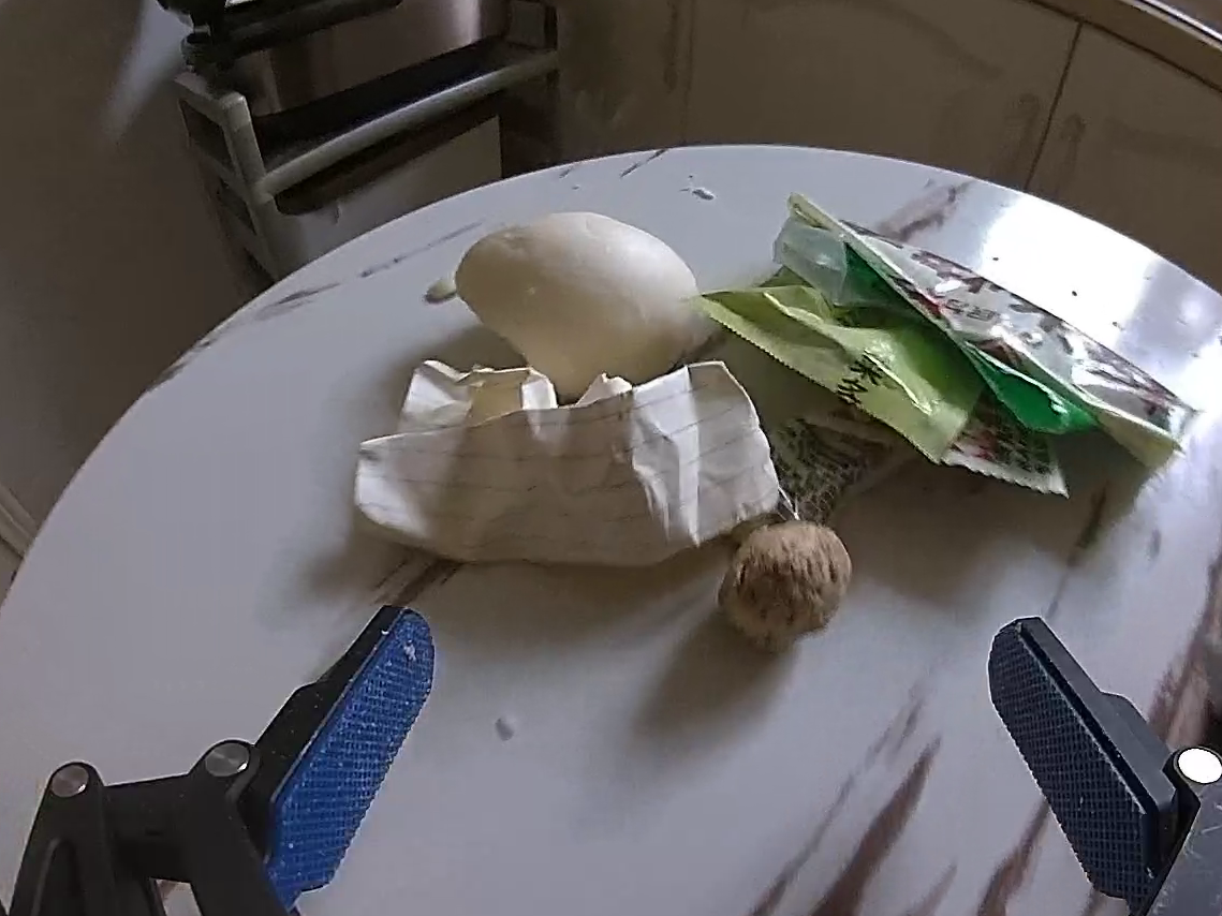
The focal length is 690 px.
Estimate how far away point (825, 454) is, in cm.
18.2
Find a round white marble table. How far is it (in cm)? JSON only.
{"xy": [599, 860], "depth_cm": 11.5}
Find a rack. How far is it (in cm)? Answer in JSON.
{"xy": [388, 121], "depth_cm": 60.2}
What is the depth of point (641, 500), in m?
0.14
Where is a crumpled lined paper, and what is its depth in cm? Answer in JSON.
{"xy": [567, 473], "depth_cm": 14.8}
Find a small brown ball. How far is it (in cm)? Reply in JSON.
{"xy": [783, 584], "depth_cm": 13.4}
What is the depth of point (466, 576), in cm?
15.4
